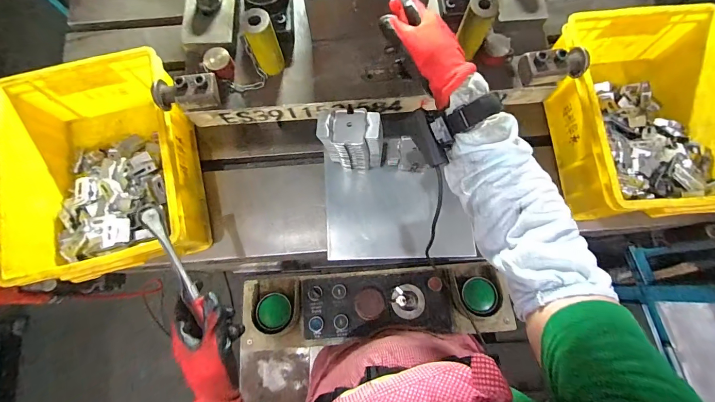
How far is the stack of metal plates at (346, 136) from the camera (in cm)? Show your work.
Edges: (317, 137), (383, 137)
True size ≈ 11.0 cm
Size in the image = 383 - 317 = 66 px
Focal length ≈ 340 px
Distance from the camera = focal length · true size / size in the image = 340 · 11.0 / 66 = 56.7 cm
